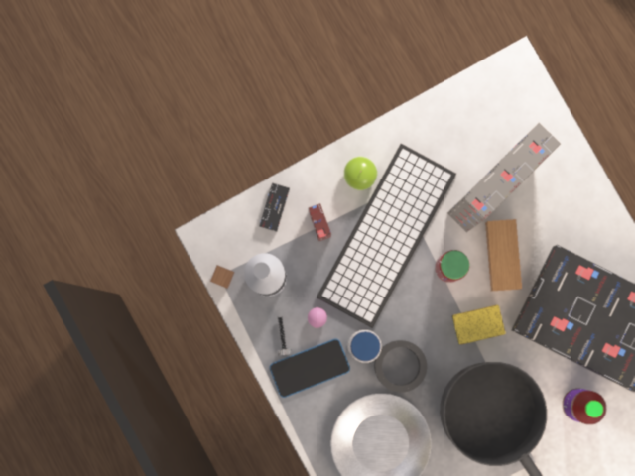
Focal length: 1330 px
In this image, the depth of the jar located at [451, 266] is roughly 258 cm.
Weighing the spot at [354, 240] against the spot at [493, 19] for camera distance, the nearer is the spot at [354, 240].
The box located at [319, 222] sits 262 cm from the camera.
